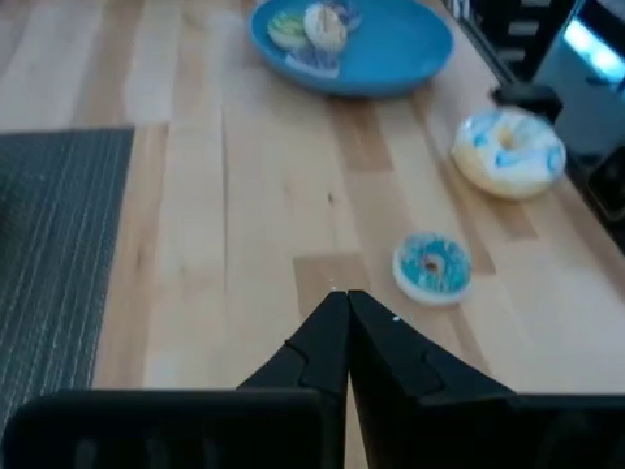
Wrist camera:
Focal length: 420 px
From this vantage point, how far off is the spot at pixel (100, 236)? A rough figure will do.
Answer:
28 cm
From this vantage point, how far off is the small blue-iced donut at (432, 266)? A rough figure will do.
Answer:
26 cm
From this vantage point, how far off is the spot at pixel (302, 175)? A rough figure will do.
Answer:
32 cm
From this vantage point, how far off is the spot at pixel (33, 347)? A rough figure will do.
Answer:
23 cm
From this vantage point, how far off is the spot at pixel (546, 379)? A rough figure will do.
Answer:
23 cm
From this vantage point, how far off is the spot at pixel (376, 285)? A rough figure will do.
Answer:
27 cm
